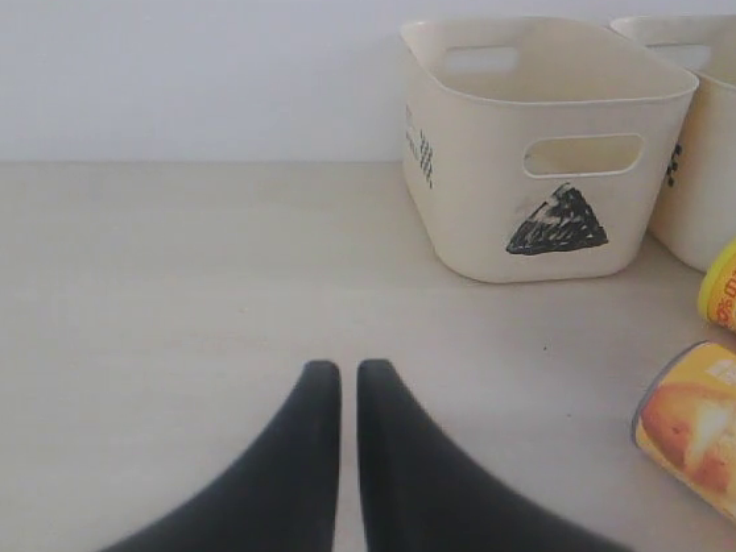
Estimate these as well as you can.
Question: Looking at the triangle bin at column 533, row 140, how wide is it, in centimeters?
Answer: 22.4 centimeters

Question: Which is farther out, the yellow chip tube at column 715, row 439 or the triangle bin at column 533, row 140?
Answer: the triangle bin

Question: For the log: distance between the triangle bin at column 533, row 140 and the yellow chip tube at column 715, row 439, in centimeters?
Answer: 19.5 centimeters

